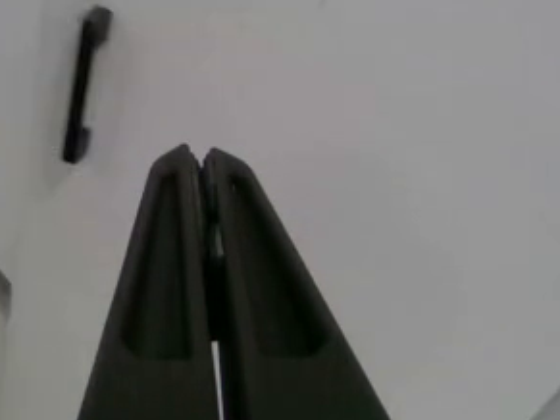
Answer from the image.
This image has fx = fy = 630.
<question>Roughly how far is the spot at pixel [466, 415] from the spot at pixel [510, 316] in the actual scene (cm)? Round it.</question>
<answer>8 centimeters.</answer>
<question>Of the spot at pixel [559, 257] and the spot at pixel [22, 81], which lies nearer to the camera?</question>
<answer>The spot at pixel [559, 257].</answer>
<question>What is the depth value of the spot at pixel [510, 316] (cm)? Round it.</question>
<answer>44 centimeters.</answer>
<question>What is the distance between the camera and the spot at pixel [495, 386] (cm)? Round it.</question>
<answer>46 centimeters.</answer>
